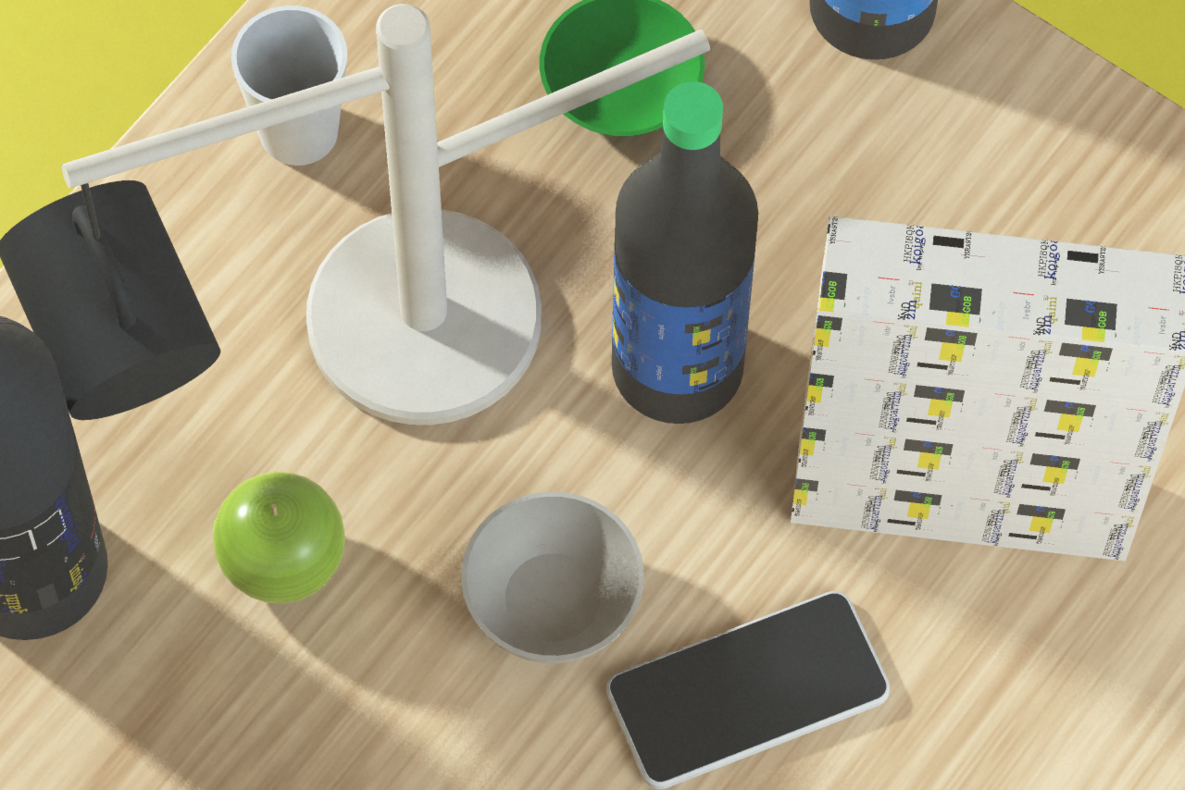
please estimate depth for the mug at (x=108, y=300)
204 centimeters

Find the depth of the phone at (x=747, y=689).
216 centimeters

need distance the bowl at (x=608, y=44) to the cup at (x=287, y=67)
19 centimeters

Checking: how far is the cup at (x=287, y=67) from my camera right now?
230 centimeters

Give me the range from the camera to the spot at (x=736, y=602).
219 centimeters

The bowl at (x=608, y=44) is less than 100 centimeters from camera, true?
no

